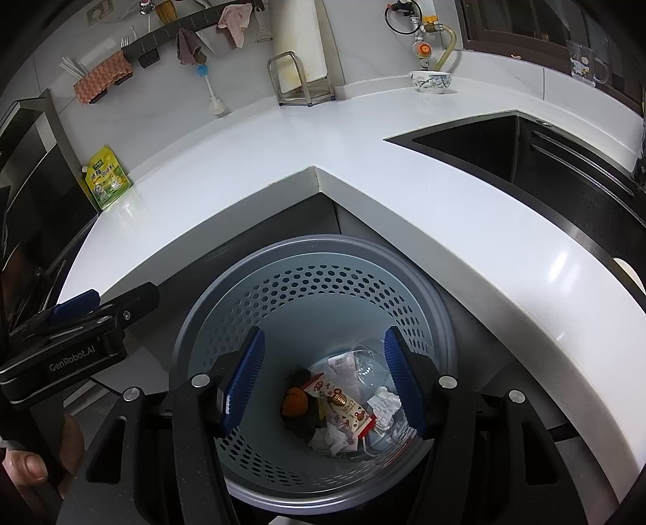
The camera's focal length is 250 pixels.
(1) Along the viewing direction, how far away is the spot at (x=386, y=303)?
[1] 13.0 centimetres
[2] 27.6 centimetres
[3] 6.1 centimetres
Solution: 2
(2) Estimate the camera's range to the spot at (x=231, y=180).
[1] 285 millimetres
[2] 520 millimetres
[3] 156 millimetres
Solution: 1
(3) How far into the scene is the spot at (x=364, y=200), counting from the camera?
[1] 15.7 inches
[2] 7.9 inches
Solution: 2
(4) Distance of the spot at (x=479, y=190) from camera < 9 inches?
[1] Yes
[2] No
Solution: 1
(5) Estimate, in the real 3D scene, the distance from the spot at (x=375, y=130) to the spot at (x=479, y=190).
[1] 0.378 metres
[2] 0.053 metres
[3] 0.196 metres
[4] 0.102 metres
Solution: 3
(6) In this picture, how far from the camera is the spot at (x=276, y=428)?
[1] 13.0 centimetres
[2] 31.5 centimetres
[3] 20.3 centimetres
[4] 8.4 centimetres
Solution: 2
